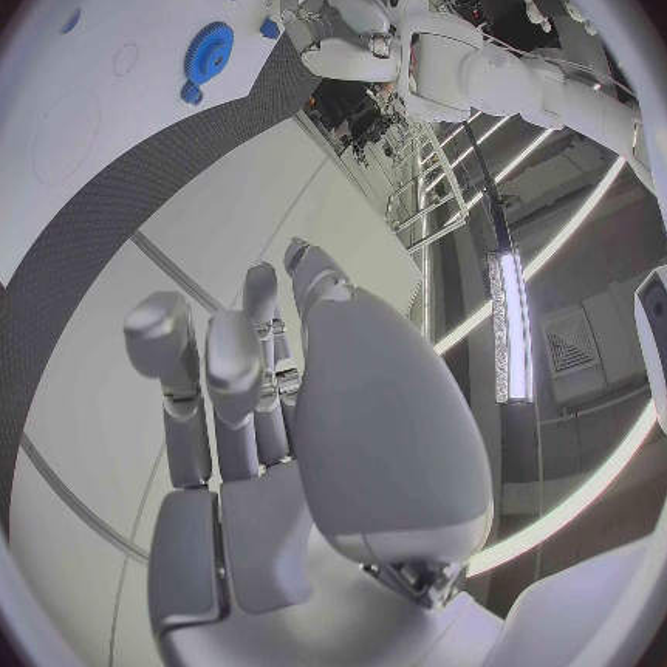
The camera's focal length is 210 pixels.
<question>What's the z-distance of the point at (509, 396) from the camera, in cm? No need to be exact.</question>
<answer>44 centimeters or so.</answer>
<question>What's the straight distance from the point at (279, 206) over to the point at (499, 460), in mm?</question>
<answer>That's roughly 2532 millimeters.</answer>
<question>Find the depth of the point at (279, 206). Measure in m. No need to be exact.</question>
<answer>Its depth is about 1.02 meters.</answer>
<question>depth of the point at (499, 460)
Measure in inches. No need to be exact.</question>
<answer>It's 61 inches away.</answer>
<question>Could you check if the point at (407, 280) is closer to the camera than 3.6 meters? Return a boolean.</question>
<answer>true</answer>
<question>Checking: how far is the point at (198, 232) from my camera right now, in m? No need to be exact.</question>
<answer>That's 0.83 meters.</answer>
